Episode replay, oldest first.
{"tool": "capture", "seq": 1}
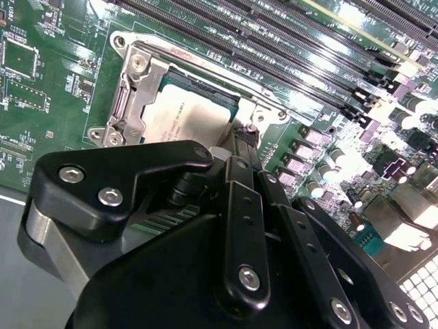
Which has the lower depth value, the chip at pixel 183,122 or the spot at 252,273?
spot at 252,273

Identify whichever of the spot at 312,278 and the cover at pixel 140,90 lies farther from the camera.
cover at pixel 140,90

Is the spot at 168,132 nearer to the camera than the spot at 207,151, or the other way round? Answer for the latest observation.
spot at 207,151

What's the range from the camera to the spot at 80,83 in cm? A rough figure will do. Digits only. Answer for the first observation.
14

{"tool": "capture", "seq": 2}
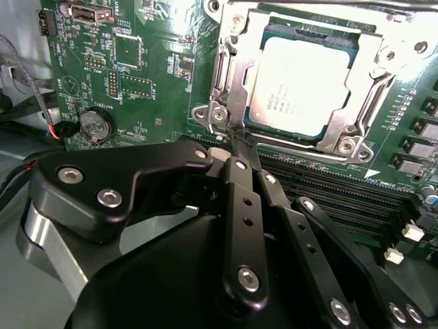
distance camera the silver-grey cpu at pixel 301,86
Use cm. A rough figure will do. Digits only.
13

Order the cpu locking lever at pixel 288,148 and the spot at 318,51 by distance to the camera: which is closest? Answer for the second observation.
spot at 318,51

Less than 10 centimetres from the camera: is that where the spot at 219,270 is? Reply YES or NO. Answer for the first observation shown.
YES

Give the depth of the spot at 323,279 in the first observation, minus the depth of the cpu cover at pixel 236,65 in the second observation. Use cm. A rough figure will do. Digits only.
-6

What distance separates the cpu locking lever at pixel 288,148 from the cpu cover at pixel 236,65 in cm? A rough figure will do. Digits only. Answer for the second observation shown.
5

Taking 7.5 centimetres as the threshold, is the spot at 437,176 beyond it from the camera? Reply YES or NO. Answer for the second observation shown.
YES

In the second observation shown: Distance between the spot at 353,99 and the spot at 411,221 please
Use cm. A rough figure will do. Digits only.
8

